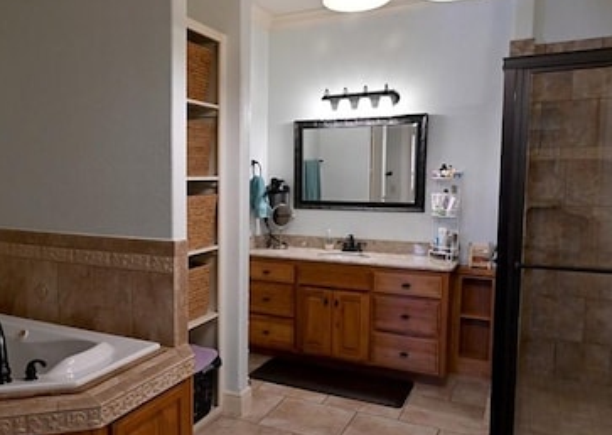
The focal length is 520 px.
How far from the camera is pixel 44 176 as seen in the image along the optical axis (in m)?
2.64

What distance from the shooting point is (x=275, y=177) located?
14.3 ft

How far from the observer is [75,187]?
2.57 meters

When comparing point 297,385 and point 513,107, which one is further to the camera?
point 297,385

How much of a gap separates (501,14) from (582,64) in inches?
57.9

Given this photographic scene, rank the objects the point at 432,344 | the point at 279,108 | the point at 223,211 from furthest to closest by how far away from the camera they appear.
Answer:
the point at 279,108 → the point at 432,344 → the point at 223,211

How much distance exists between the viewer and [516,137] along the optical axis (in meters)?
2.53

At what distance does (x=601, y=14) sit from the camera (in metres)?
3.51

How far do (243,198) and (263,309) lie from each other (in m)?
1.21

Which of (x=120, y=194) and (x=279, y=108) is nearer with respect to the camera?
(x=120, y=194)

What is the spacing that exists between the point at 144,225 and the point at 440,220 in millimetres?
2303

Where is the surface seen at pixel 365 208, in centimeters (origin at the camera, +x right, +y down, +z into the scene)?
(43, -7, 413)

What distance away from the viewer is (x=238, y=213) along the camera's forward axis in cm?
296

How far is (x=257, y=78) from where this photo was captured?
425 cm

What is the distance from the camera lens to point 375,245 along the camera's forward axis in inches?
162

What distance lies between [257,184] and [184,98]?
175cm

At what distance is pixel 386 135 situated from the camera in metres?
4.03

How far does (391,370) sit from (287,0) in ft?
9.03

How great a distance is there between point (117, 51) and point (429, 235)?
2.54 meters

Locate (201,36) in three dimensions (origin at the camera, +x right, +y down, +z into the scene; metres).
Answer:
(-0.58, -0.99, 2.82)

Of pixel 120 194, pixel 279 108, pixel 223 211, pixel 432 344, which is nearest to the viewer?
pixel 120 194

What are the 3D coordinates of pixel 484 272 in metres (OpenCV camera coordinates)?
(1.16, 0.37, 3.66)

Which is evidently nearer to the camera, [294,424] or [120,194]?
[120,194]
